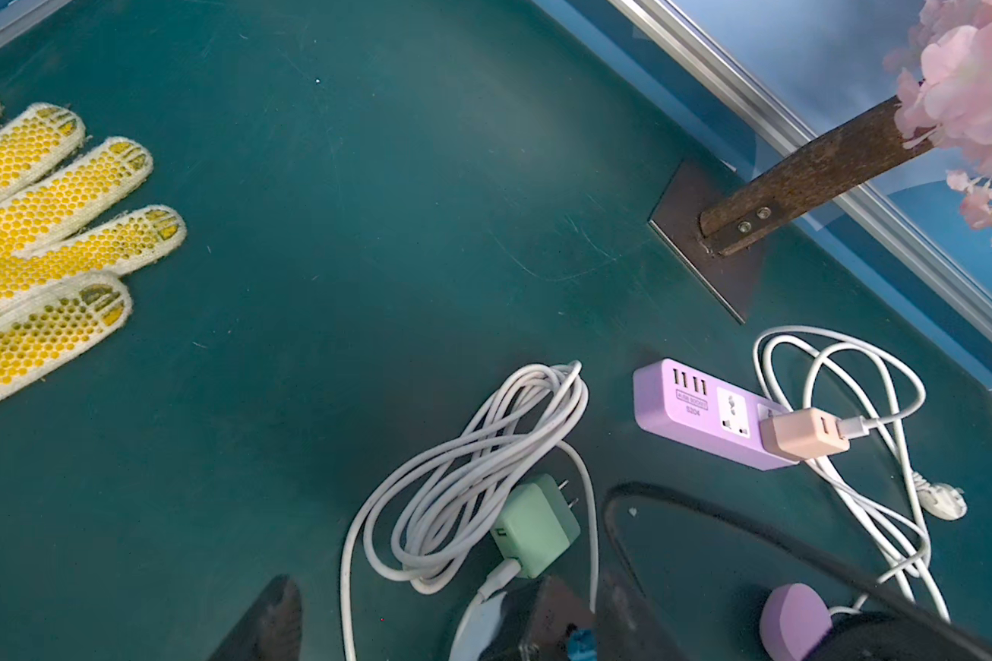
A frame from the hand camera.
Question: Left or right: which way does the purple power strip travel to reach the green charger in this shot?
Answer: left

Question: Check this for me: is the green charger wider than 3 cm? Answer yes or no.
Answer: yes

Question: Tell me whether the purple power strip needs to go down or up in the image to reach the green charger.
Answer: down

